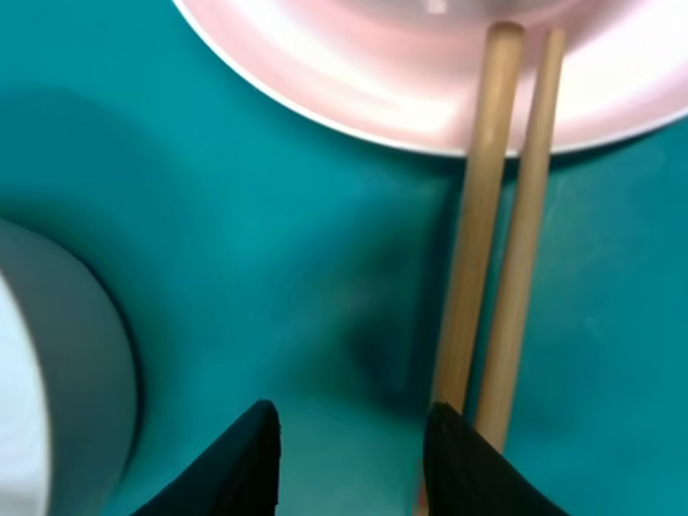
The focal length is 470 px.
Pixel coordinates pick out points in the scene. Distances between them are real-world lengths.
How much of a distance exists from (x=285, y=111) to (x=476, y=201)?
6.3cm

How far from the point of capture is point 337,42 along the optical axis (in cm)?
12.5

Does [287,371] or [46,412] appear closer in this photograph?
[46,412]

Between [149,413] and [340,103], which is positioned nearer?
[340,103]

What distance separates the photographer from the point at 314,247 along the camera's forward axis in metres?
0.131

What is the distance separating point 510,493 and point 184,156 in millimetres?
121

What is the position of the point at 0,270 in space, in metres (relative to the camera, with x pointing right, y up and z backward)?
(-0.068, -0.002, -0.093)

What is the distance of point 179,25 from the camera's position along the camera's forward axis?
0.457 ft

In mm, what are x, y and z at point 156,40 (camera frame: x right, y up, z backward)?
(-57, 66, -140)

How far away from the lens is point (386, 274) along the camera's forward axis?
12.7 cm

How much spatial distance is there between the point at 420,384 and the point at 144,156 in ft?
0.343

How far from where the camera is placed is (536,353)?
0.396 ft

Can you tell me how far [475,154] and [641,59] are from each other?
0.048 meters

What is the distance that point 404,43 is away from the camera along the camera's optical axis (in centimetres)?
12.4

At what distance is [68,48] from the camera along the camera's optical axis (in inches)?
5.73

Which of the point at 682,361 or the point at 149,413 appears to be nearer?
the point at 682,361

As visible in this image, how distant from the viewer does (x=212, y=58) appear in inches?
5.41

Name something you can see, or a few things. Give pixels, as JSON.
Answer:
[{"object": "chopsticks", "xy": [521, 258]}]
